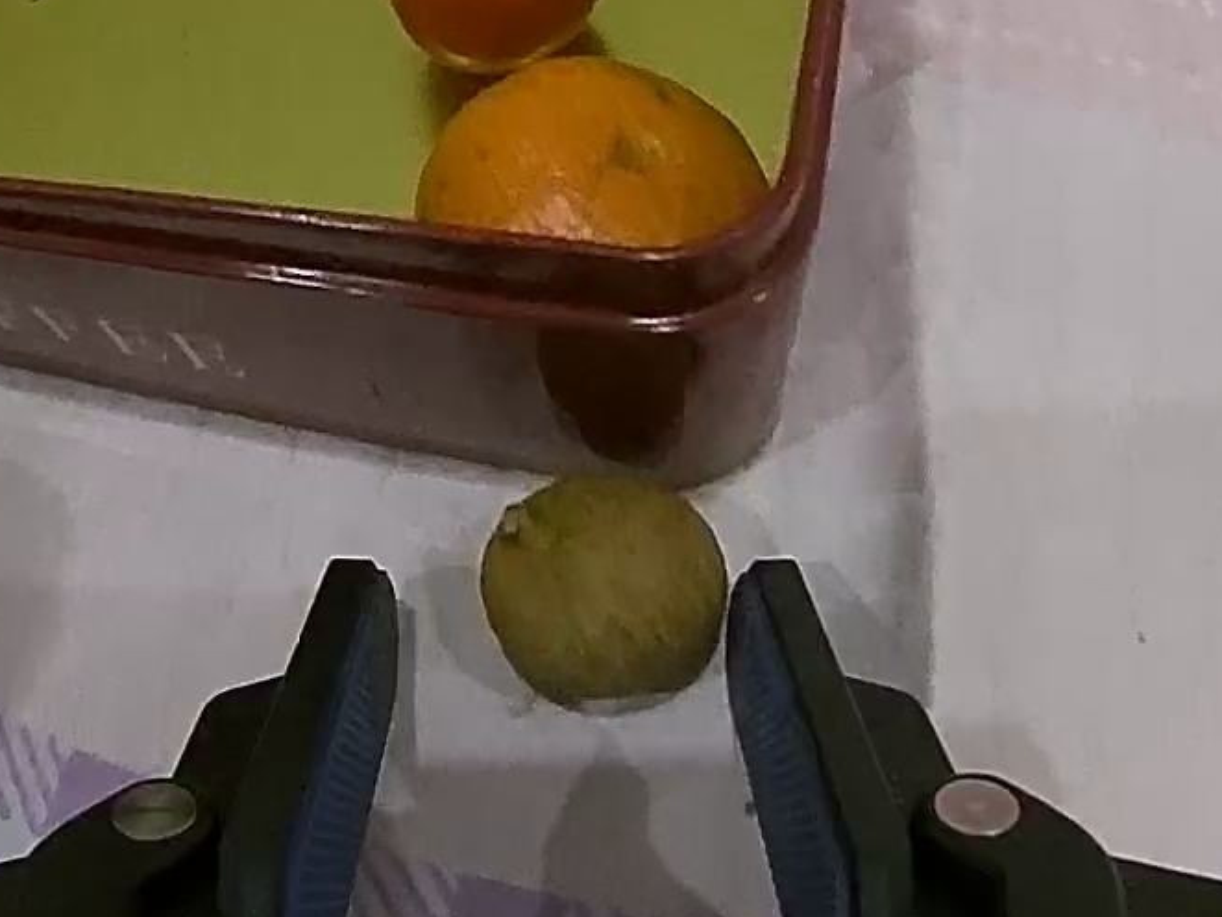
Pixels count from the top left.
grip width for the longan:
26 mm
